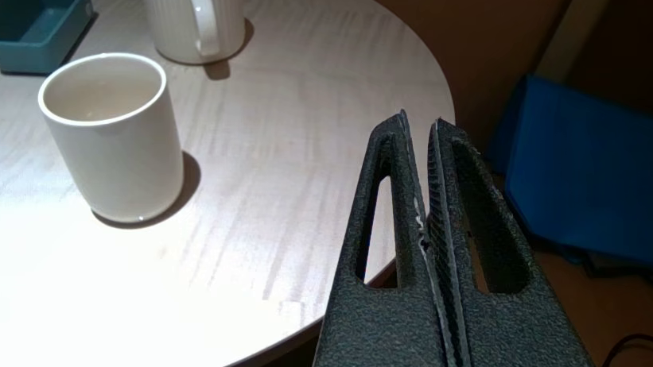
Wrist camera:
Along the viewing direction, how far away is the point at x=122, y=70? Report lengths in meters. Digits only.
0.358
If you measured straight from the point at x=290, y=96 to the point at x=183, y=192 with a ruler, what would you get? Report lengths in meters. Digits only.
0.147
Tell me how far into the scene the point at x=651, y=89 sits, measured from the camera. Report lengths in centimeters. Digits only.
75.8
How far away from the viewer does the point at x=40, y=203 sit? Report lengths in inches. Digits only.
15.9
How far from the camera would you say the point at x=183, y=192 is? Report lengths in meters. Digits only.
0.412
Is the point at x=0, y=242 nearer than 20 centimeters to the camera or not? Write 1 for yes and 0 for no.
0
